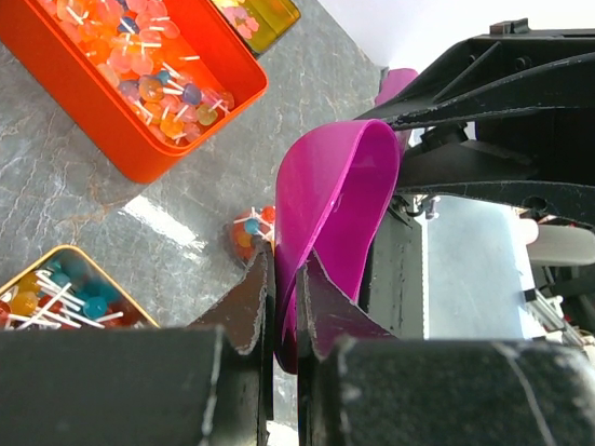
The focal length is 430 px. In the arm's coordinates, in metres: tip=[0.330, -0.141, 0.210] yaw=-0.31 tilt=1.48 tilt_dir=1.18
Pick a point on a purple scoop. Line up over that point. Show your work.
Purple scoop: pixel (340, 170)
Spot straight below the gripper: (88, 357)
Offset right in the image: about -0.001 m
Offset up in the image: about 0.021 m
Image right, in the arm's axes = (cos(yaw), sin(yaw)) = (cos(-0.31), sin(-0.31)) = (0.952, -0.305)
Image up, in the arm's axes = (-sin(yaw), cos(yaw)) = (0.305, 0.952)
Move = offset right * image right + offset up * image up = -0.001 * (0.952, -0.305) + 0.021 * (0.305, 0.952) = (0.005, 0.020) m
Goal = tip + move = (0.330, -0.141) + (0.005, 0.020) = (0.335, -0.121) m
Distance to move = sqrt(0.005^2 + 0.020^2) = 0.021 m
Lined up before moving (within 0.02 m)? 0.021 >= 0.02, so no
